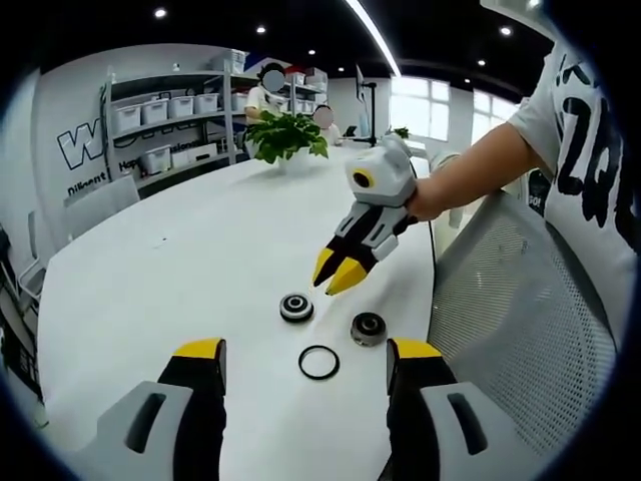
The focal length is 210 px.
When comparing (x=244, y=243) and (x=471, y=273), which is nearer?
(x=471, y=273)

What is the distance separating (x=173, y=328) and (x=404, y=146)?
1.253 ft

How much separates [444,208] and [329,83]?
5912 millimetres

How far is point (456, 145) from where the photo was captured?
391.2 centimetres

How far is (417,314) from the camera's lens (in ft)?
0.870

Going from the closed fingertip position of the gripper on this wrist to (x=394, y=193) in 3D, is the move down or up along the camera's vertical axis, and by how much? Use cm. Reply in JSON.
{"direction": "up", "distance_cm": 11.5}

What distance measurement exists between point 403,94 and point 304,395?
580.8 cm

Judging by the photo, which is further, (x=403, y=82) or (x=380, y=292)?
(x=403, y=82)

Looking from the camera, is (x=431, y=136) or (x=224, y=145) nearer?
(x=224, y=145)

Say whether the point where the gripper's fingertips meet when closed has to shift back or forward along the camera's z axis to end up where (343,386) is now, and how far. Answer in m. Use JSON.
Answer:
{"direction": "forward", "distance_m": 0.071}

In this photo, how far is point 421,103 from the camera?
12.640ft

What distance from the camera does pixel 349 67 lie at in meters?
3.891

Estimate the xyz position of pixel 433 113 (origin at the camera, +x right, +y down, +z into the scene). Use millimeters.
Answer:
(2843, -3156, 3825)

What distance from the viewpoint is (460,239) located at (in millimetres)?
322

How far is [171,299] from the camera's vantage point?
28.4 centimetres

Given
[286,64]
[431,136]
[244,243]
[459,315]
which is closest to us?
[459,315]

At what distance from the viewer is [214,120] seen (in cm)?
231.3

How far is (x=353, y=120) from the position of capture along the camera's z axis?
4654 millimetres

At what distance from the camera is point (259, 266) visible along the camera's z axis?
36.3 cm

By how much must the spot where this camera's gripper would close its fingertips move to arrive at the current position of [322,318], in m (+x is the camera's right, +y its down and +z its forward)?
(0.005, 0.038, 0.152)

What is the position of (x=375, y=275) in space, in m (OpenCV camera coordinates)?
(0.098, 0.051, 0.339)

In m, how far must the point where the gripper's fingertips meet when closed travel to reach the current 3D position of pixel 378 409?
0.132

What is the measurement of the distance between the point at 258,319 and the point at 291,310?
0.050m

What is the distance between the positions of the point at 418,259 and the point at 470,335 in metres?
0.195

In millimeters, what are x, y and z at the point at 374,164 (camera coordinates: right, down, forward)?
(64, -87, 216)

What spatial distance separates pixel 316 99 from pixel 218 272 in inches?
187.73

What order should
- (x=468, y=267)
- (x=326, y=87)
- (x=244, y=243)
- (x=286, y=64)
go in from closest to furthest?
1. (x=468, y=267)
2. (x=244, y=243)
3. (x=286, y=64)
4. (x=326, y=87)
